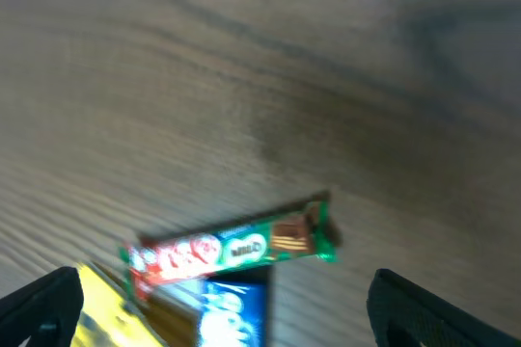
**do i go right to grab the green packet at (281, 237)?**
Yes

**Forward gap along the gripper's axis between gripper tips and the green packet? Answer in inches. No need to be exact. Digits only.**
3

